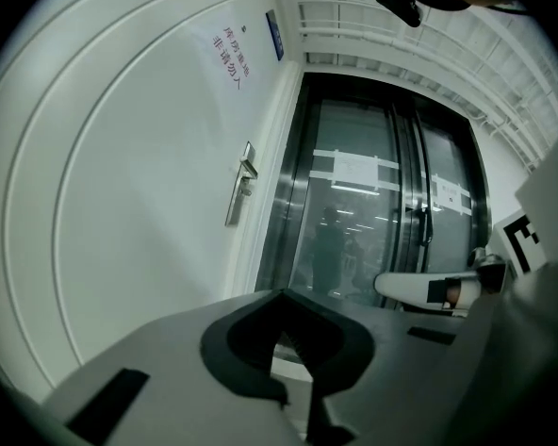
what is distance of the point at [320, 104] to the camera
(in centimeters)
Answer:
101.8 centimeters
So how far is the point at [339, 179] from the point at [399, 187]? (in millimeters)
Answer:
446 millimeters
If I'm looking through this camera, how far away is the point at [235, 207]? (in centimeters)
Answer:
50.7 centimeters
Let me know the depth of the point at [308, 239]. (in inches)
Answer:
36.1 inches
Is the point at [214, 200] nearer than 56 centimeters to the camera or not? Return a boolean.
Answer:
True
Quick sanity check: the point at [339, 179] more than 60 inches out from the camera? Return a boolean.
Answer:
False
